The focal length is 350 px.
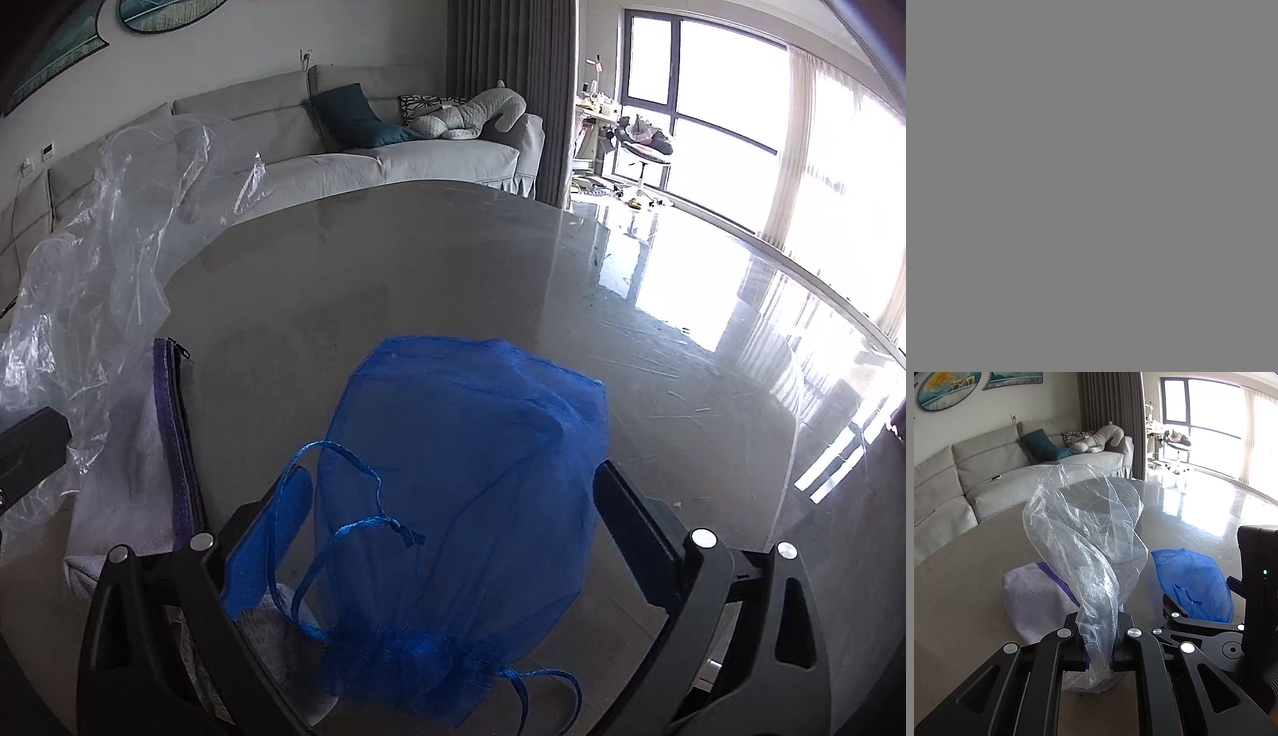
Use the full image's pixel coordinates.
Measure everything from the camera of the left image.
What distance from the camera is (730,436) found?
158 mm

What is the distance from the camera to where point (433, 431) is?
0.127 m

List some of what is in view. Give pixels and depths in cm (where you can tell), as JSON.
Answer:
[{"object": "blue mesh drawstring pouch", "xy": [469, 487]}, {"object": "lilac case", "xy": [140, 470]}, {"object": "small grey cloth", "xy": [277, 635], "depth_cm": 8.7}, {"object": "grey table", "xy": [396, 273], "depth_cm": 29.1}]

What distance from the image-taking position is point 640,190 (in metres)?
2.594

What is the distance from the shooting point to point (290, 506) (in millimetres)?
91

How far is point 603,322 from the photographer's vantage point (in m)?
0.240

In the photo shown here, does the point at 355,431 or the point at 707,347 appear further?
the point at 707,347

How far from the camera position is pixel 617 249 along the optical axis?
0.359m

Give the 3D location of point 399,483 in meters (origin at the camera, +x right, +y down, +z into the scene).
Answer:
(-0.018, 0.038, 0.115)

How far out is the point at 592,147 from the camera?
2809mm

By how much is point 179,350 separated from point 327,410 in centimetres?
13.3

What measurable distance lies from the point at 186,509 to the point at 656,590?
0.545 ft

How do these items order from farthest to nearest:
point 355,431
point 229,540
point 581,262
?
point 581,262 > point 355,431 > point 229,540

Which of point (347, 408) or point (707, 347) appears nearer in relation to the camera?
point (347, 408)

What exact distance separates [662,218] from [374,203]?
9.226 ft

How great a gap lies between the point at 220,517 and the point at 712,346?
34.3 cm

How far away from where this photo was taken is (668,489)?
13.7 centimetres

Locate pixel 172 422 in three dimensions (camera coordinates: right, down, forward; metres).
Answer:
(-0.153, 0.028, 0.142)
